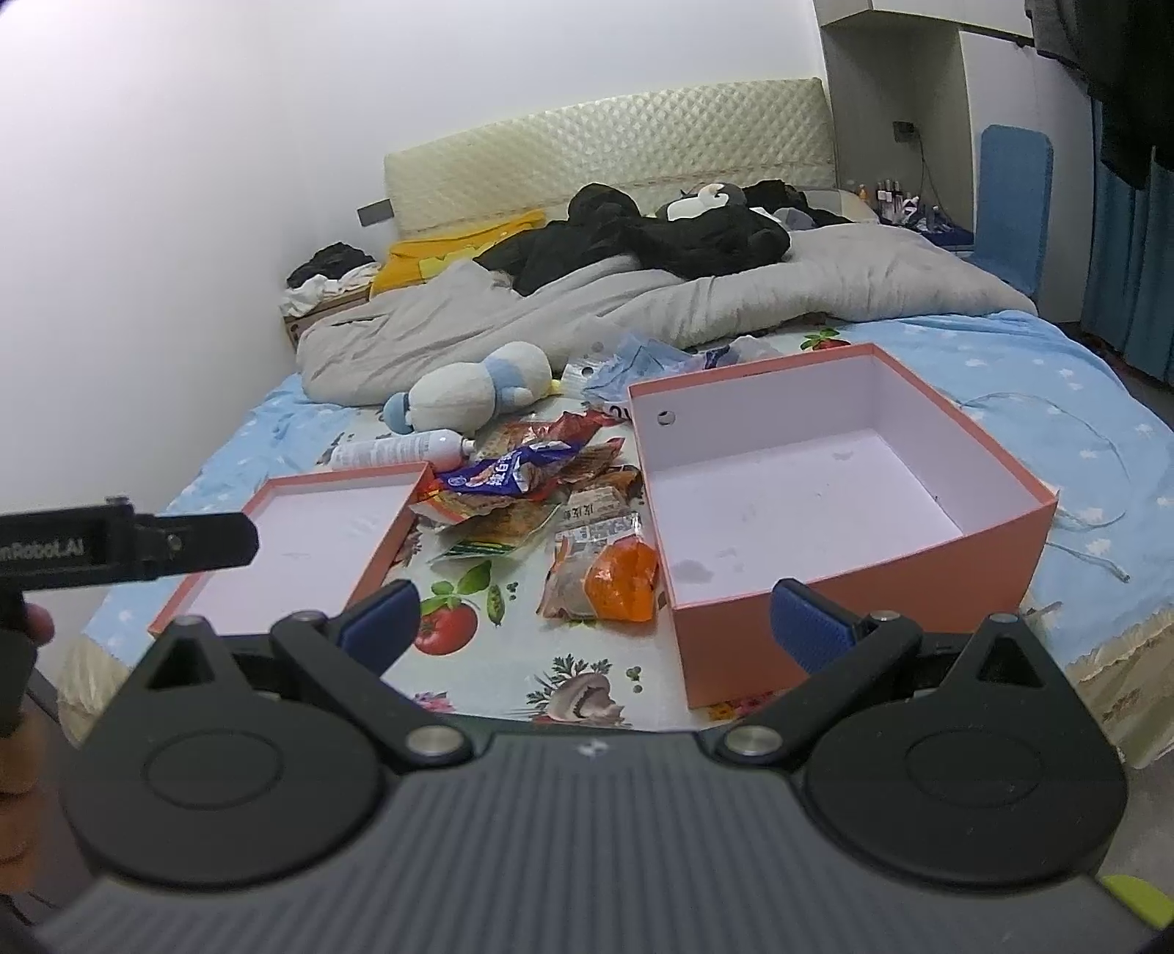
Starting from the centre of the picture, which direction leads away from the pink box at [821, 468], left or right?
Left

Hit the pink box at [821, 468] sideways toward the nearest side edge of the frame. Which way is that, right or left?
Right

